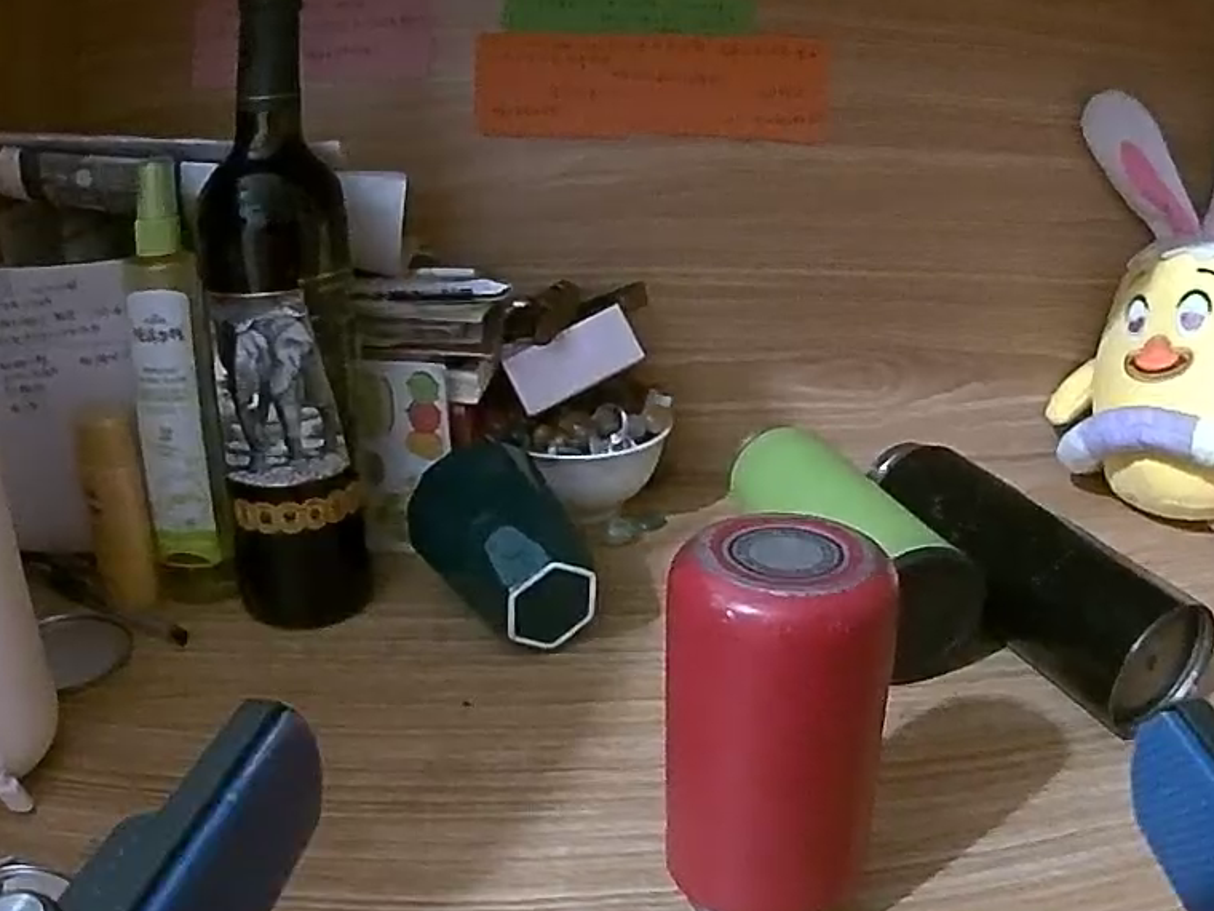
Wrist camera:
**Question:** Sweeping the gripper from the image's left edge toward its right edge, which object does it meet first, the wine bottle located at [270, 216] or the green cup located at [502, 541]?
A. the wine bottle
B. the green cup
**Answer:** A

**Question:** If a sideways scanning beam hits the red cup located at [777, 606] after the green cup located at [502, 541], is it travelling toward the left or right?
A. right
B. left
**Answer:** A

